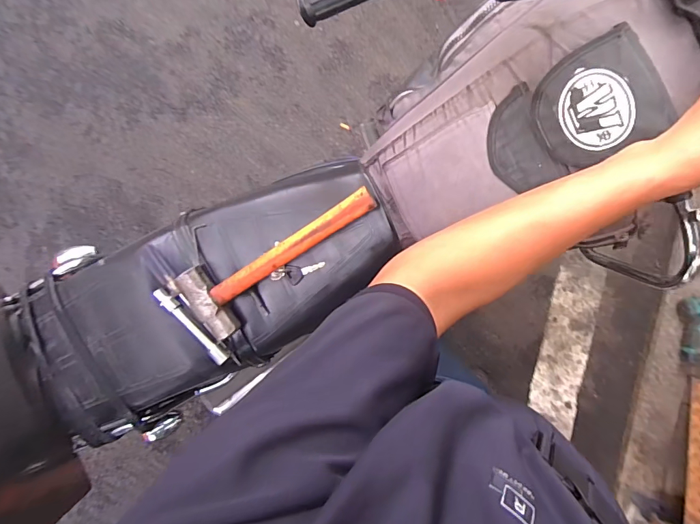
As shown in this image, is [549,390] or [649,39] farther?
[549,390]

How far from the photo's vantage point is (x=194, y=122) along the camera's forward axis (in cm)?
134.6

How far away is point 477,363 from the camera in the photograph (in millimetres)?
1336

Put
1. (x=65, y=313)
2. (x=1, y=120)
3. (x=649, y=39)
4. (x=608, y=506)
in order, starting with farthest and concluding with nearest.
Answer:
1. (x=1, y=120)
2. (x=65, y=313)
3. (x=649, y=39)
4. (x=608, y=506)

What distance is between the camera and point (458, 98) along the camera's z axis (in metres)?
0.475

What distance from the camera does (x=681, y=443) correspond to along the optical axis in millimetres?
1245

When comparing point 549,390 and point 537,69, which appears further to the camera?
point 549,390

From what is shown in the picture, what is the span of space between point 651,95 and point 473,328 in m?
1.031

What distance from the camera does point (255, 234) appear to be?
65.6cm

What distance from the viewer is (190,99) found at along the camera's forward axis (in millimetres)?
1327

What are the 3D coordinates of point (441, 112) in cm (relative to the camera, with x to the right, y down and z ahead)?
(11.4, -18.7, 49.1)

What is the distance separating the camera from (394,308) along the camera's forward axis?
28.8 centimetres

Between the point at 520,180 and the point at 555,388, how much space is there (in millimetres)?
1113

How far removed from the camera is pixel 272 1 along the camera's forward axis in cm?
129.1

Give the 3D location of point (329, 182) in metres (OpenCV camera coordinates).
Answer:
(-0.031, -0.125, 0.622)

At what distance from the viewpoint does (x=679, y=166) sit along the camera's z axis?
306 mm

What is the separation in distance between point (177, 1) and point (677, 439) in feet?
6.962

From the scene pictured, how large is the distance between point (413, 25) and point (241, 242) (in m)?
1.039

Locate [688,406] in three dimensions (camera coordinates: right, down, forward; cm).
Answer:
(102.1, 43.3, 122.6)

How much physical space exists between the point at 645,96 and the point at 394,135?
0.917ft

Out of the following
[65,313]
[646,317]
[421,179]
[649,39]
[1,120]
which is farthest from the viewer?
[1,120]

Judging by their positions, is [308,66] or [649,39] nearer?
[649,39]

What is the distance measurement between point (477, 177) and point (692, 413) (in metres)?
1.262
